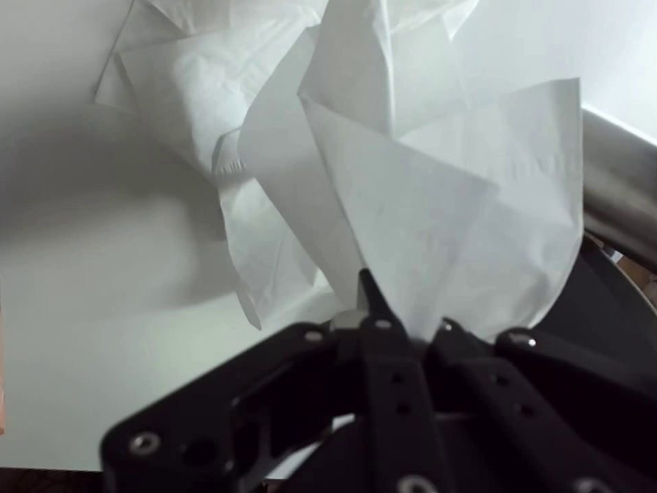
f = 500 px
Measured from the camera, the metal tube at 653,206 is 42 centimeters away.
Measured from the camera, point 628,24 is 45 centimeters away.
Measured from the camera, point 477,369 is 10 centimeters away.
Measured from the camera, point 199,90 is 29 centimeters away.
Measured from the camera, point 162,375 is 45 centimeters away.
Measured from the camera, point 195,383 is 10 centimeters away.
